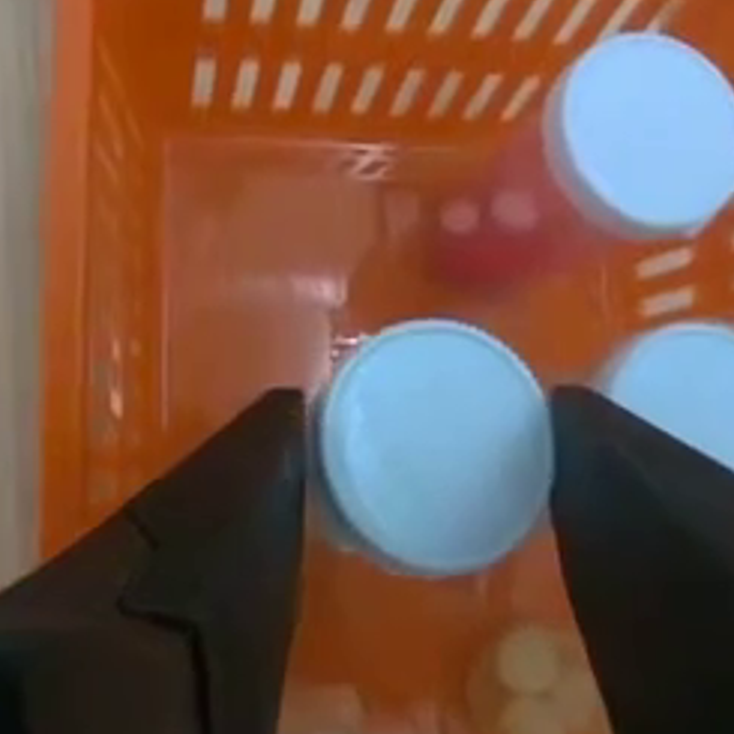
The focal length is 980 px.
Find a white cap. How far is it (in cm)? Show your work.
Pixel: (648, 142)
Endpoints: (647, 34), (647, 238)
Apparent span = 238 - 34 = 204 px
True span ~ 2.7 cm
Depth = focal length * true span / apparent span = 980 * 2.7 / 204 = 13.0 cm
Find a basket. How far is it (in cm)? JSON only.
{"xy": [316, 40], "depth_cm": 15.3}
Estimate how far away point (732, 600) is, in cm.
6.7
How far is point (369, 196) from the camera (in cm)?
18.0
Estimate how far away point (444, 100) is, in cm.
17.2
